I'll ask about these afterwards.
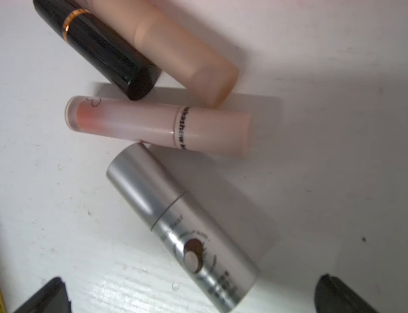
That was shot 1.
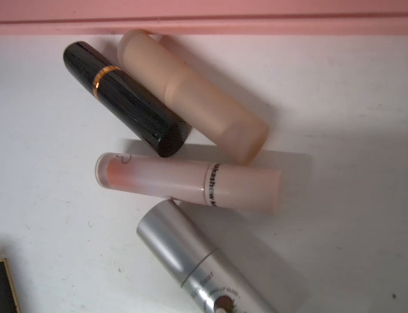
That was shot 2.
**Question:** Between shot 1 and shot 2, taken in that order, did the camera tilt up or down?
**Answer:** up

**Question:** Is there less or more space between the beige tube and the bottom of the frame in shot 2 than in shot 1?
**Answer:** less

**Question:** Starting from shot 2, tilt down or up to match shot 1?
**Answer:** down

